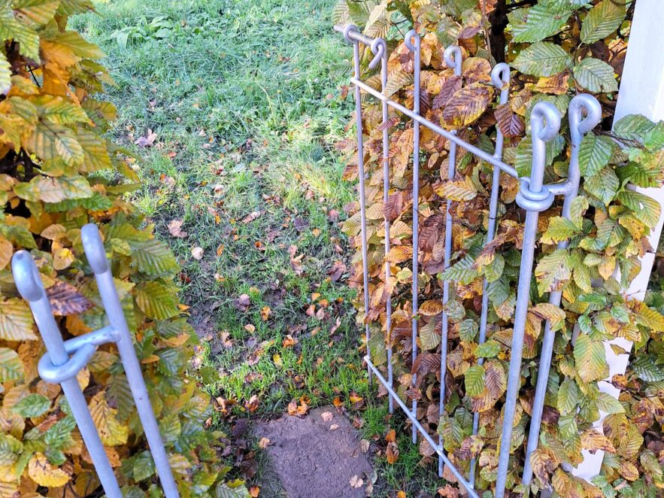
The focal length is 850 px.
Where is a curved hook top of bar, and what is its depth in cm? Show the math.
Location: (94, 248)
Opposite edges: (87, 224), (101, 272)
Apparent span = √((101 - 87)² + (272 - 224)²) = 50 px
Real span ≈ 5.2 cm
Distance from the camera = focal length · real span / apparent span = 850 · 5.2 / 50 = 88.4 cm
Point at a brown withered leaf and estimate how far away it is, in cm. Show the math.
Location: (467, 105)
Opposite edges: (445, 123), (490, 86)
Apparent span = √((490 - 445)² + (123 - 86)²) = 58 px
Real span ≈ 7.9 cm
Distance from the camera = focal length · real span / apparent span = 850 · 7.9 / 58 = 115.8 cm
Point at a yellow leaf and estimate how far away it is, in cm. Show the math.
Location: (107, 421)
Opposite edges: (94, 396), (119, 444)
Apparent span = √((119 - 94)² + (444 - 396)²) = 54 px
Real span ≈ 6.7 cm
Distance from the camera = focal length · real span / apparent span = 850 · 6.7 / 54 = 105.5 cm
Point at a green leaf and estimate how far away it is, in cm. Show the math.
Location: (542, 59)
Opposite edges: (512, 62), (571, 57)
Apparent span = √((571 - 512)² + (62 - 57)²) = 59 px
Real span ≈ 7.5 cm
Distance from the camera = focal length · real span / apparent span = 850 · 7.5 / 59 = 108.1 cm
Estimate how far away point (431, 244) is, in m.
1.398
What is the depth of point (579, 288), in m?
1.157
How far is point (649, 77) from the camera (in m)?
1.028
